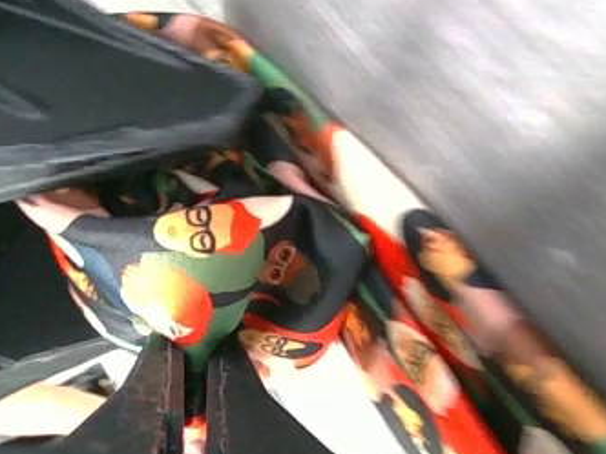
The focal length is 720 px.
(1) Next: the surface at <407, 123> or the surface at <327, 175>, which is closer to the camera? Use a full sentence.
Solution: In this photo, of the surface at <407, 123> and the surface at <327, 175>, the one closer to the camera is the surface at <407, 123>.
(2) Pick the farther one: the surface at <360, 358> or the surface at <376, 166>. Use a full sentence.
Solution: Comparing how far the surface at <360, 358> and the surface at <376, 166> are from the camera, the farther is the surface at <360, 358>.
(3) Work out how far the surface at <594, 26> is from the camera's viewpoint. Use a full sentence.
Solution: Seen from the camera, the surface at <594, 26> lies at a depth of 64 mm.
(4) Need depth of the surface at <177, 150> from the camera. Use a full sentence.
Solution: The distance from the camera to the surface at <177, 150> comes out to 117 mm.
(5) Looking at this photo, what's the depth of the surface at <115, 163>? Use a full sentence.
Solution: The surface at <115, 163> is at a depth of 116 mm.
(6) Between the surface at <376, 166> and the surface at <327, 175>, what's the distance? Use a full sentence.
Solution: Measured in 3D, the distance from the surface at <376, 166> to the surface at <327, 175> is 15 mm.
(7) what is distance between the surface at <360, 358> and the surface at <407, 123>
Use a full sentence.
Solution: From the surface at <360, 358> to the surface at <407, 123> it is 57 mm.
